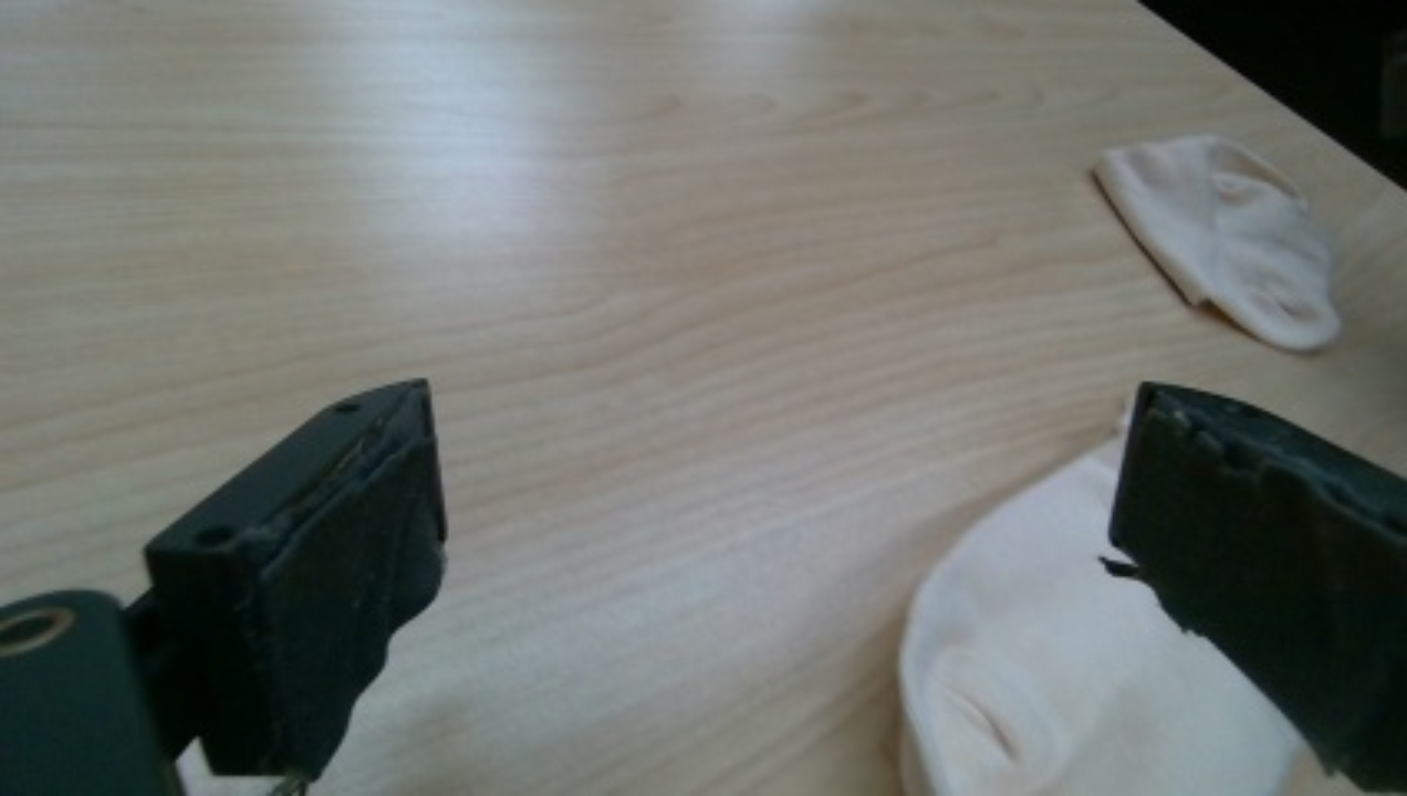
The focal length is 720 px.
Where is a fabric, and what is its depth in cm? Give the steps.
Location: (1212, 210)
Edge pixels: (1159, 144), (1323, 344)
Size in pixels = √((1323 - 1159)² + (344 - 144)²) = 259 px
Real size ≈ 10.5 cm
Distance = focal length · real size / size in pixels = 720 · 10.5 / 259 = 29.2 cm
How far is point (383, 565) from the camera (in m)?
0.07
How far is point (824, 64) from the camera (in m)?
0.33
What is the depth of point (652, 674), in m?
0.14
